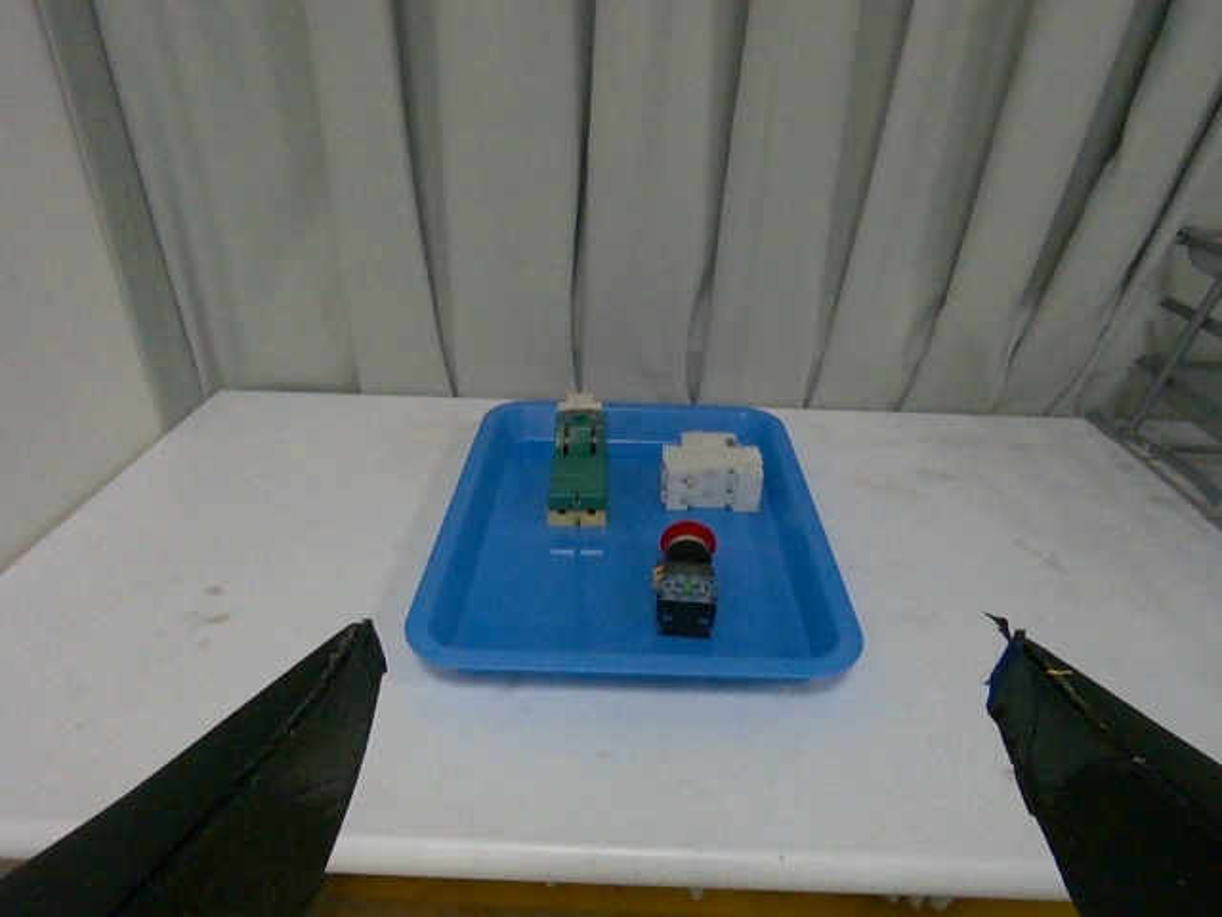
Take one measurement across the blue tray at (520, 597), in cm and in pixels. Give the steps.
Physical size ~ 25.8 cm
Edges: (440, 536), (827, 545)
Size in the image = sqrt((827 - 440)**2 + (545 - 536)**2) = 387 px
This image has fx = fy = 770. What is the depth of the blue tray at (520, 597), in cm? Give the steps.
Depth = focal length * physical size / size in the image = 770 * 25.8 / 387 = 51.3 cm
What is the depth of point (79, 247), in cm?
57.9
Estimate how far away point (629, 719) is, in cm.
41.9
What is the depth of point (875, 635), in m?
0.479
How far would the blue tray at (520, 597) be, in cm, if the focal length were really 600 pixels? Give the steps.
Depth = focal length * physical size / size in the image = 600 * 25.8 / 387 = 40.0 cm
